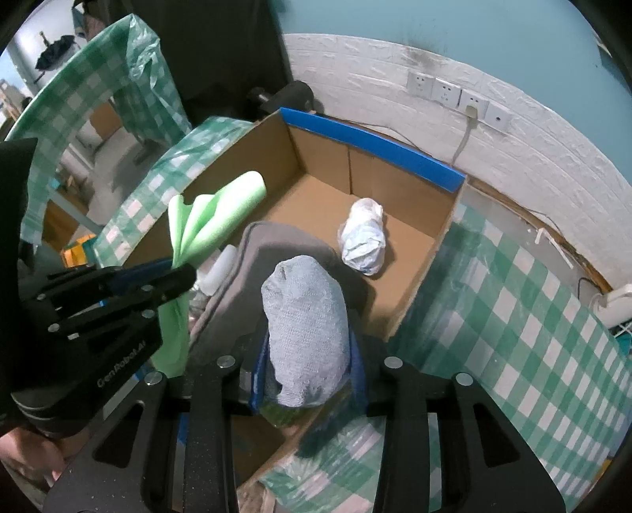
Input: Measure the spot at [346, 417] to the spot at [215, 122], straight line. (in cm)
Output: 56.3 centimeters
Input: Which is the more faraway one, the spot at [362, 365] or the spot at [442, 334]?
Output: the spot at [442, 334]
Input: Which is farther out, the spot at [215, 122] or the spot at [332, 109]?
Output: the spot at [332, 109]
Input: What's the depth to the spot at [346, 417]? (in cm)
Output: 20.0 centimeters
